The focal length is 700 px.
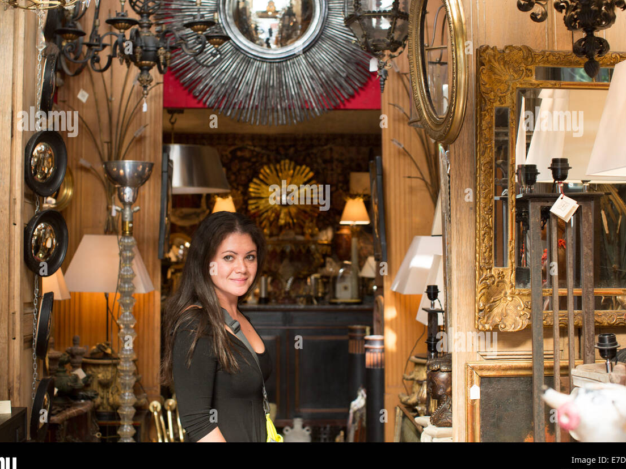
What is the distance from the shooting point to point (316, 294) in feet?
25.0

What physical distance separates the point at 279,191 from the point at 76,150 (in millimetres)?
4142

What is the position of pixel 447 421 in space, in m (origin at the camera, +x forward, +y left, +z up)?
(2.85, -0.54, -0.75)

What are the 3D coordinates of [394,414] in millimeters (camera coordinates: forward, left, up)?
(5138, -589, -1309)

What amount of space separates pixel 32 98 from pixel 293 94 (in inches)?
98.4

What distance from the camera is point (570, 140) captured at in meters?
2.61

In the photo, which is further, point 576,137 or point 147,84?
point 147,84

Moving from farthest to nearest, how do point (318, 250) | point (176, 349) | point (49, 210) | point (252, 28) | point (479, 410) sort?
1. point (318, 250)
2. point (252, 28)
3. point (49, 210)
4. point (479, 410)
5. point (176, 349)

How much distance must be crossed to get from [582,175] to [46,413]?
2.51 meters

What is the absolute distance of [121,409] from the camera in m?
3.96

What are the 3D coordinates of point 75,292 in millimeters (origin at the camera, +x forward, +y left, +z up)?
(4902, 1666, -407)

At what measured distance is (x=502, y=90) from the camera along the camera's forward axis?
2.57 m

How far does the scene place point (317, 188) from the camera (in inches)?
357

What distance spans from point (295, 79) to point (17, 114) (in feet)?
9.04

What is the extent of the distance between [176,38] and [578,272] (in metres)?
2.94

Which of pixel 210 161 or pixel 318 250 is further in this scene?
pixel 318 250

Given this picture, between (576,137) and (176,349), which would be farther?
(576,137)

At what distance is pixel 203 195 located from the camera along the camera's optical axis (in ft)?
28.0

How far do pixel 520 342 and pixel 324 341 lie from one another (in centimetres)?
384

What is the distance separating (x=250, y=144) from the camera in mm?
8827

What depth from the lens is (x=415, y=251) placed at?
4.28 m

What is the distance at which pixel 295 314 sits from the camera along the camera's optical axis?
20.9 ft

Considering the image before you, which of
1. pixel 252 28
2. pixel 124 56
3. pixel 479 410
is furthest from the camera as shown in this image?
pixel 252 28
